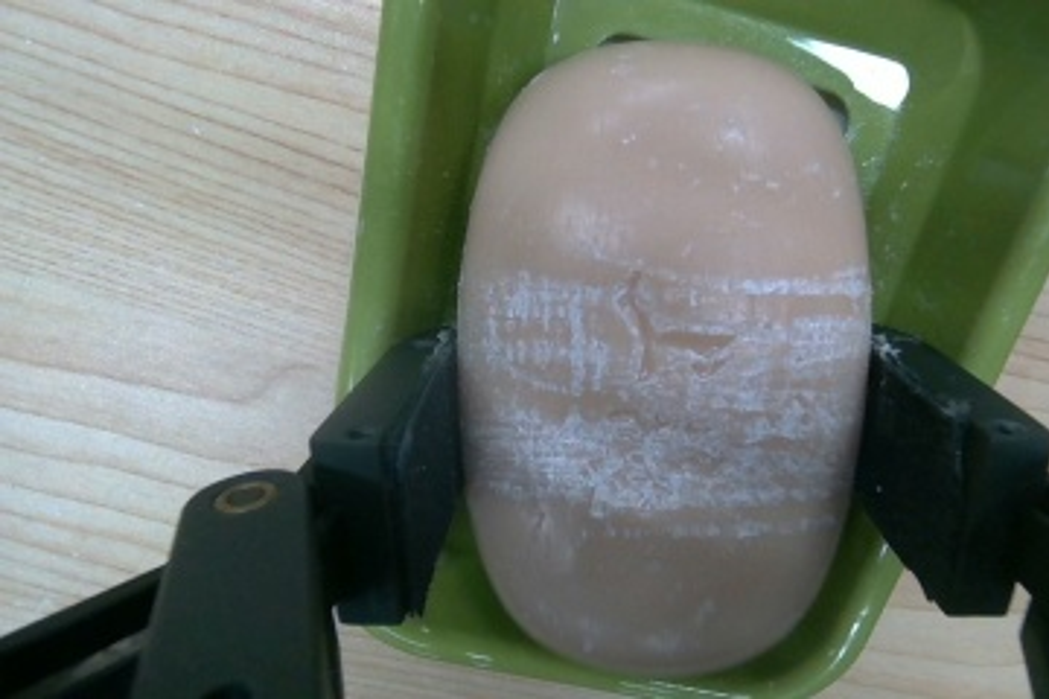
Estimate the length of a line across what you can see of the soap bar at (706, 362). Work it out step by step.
True span ≈ 5.1 cm
Edge pixels: (462, 342), (862, 376)
Span in the image = √((862 − 462)² + (376 − 342)²) = 401 px
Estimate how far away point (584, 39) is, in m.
0.10
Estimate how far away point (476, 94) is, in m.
0.10
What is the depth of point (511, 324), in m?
0.07
